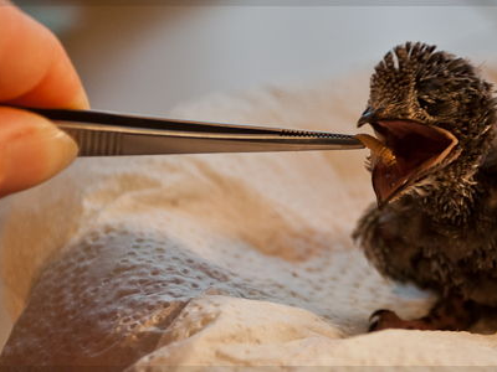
For this photo, is the baby bird at pixel (487, 199) or the metal tweezers at pixel (180, 135) closer to the camera?
metal tweezers

